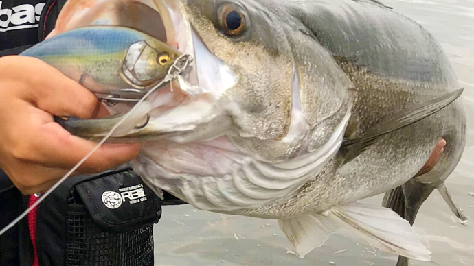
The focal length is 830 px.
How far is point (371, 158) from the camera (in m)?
1.120
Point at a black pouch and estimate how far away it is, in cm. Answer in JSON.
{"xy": [119, 201], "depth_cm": 113.6}
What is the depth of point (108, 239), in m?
1.151
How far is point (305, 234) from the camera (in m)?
1.118
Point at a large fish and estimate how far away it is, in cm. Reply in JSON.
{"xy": [286, 107], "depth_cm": 90.4}
